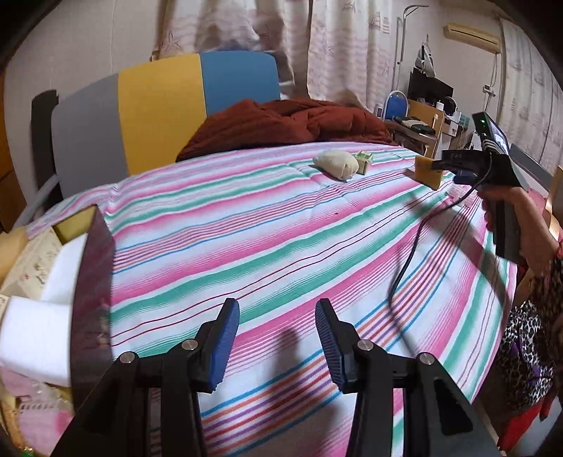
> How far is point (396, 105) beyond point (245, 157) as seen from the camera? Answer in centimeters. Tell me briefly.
Relative to the camera, point (396, 105) is deeper than point (245, 157) by 104 cm.
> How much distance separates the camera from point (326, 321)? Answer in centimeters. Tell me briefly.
In this image, the depth of point (326, 321) is roughly 9 cm.
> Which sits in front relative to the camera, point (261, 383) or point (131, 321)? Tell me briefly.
In the depth comparison of point (261, 383) and point (131, 321), the closer one is point (261, 383).
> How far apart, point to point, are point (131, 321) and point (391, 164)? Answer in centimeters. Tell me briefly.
The real-world distance between point (131, 321) and point (391, 164) is approximately 56 cm.
